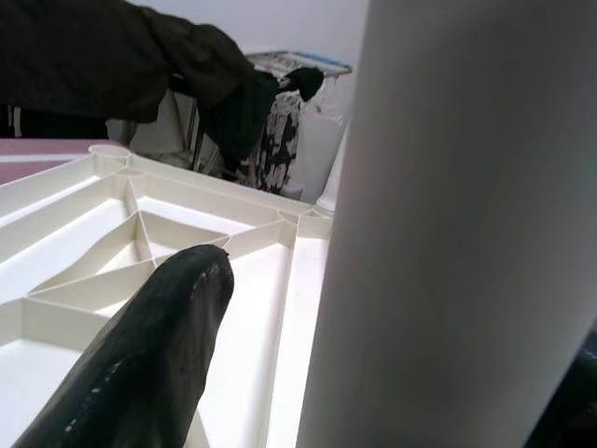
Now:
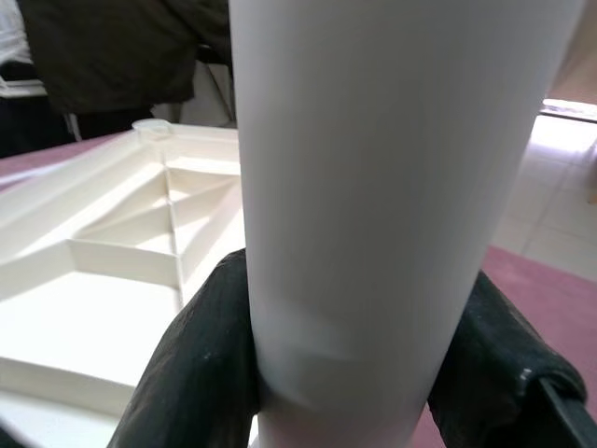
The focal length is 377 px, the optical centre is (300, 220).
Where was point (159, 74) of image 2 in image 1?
[127, 91]
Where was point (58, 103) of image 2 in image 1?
[8, 93]
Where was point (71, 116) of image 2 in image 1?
[16, 109]
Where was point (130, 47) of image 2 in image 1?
[102, 58]
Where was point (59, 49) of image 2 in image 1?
[23, 41]
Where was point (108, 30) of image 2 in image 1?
[83, 37]
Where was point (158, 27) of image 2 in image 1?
[136, 48]
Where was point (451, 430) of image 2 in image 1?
on the gripper
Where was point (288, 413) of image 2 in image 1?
out of view
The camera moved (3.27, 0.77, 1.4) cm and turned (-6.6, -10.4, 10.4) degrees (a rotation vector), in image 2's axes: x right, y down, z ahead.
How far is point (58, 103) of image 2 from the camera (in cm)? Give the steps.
In image 1: (8, 93)
Lens distortion: small
Corrected for the turn = (8, 93) rotated by (6.6, 10.4, -10.4) degrees = (77, 106)
Parallax in x = 77 - 58 = 19 px
Pixels from centre = 77 - 300 = -223 px
Depth = (focal length · move right - pixels from centre · move ahead) / parallax = (377 · 3.27 - (-223) · 1.4) / 19 = (1232.79 - (-312.2)) / 19 = 1544.99 / 19 = 81.3 cm
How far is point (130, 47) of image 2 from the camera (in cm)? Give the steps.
In image 1: (102, 58)
Lens distortion: small
Corrected for the turn = (102, 58) rotated by (6.6, 10.4, -10.4) degrees = (147, 52)
Parallax in x = 147 - 130 = 17 px
Pixels from centre = 147 - 300 = -153 px
Depth = (focal length · move right - pixels from centre · move ahead) / parallax = (377 · 3.27 - (-153) · 1.4) / 17 = (1232.79 - (-214.2)) / 17 = 1446.99 / 17 = 85.1 cm
